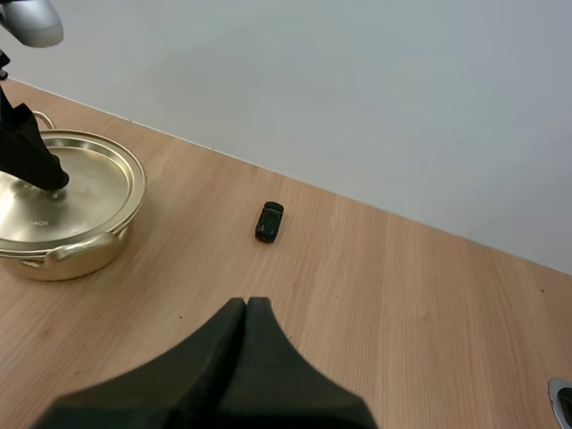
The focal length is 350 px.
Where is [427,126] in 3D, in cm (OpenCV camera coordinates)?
(17.4, -11.4, 42.9)

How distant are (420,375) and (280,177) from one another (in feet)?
1.06

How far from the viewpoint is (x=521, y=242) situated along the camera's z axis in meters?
0.51

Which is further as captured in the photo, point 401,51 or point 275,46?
point 275,46

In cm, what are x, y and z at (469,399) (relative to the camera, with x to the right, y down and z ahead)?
(18.9, 18.9, 35.6)

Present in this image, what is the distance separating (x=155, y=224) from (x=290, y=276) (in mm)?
174

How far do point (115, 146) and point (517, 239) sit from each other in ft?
1.84

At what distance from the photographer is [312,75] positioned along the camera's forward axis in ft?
1.39

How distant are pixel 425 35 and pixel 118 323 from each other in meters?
0.43

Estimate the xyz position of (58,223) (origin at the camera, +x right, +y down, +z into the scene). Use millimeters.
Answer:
(-204, 5, 306)

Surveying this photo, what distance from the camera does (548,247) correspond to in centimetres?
50.5

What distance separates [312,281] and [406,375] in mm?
141

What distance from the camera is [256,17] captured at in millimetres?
394

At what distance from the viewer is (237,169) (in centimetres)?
52.1

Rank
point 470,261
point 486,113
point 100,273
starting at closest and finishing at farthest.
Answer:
point 100,273, point 486,113, point 470,261

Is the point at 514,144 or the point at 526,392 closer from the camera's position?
the point at 526,392

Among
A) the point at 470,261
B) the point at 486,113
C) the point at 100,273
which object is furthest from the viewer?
the point at 470,261

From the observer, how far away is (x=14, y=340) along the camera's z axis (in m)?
0.30

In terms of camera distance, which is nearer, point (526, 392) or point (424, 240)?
point (526, 392)

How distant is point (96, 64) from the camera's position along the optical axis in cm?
49.0

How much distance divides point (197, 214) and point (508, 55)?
0.39 metres

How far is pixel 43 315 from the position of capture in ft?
1.04

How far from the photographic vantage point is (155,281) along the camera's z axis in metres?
0.37
